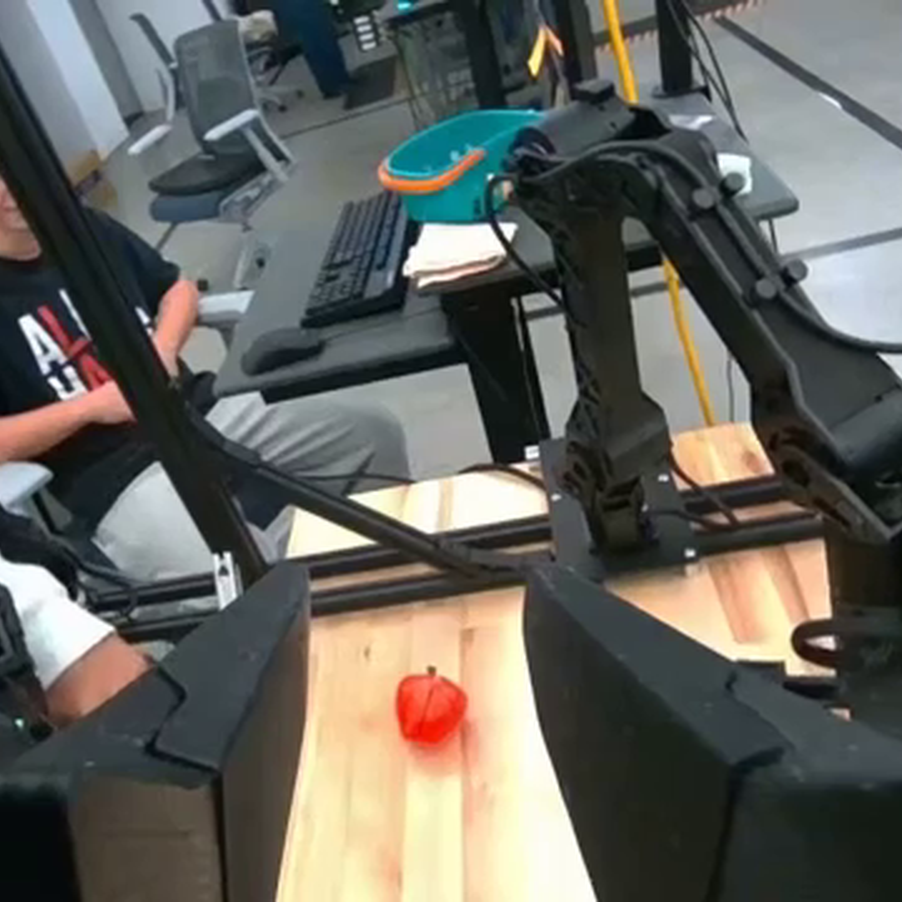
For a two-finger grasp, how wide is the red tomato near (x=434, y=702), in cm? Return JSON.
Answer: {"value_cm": 5}
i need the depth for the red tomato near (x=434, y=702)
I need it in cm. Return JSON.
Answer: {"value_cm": 66}
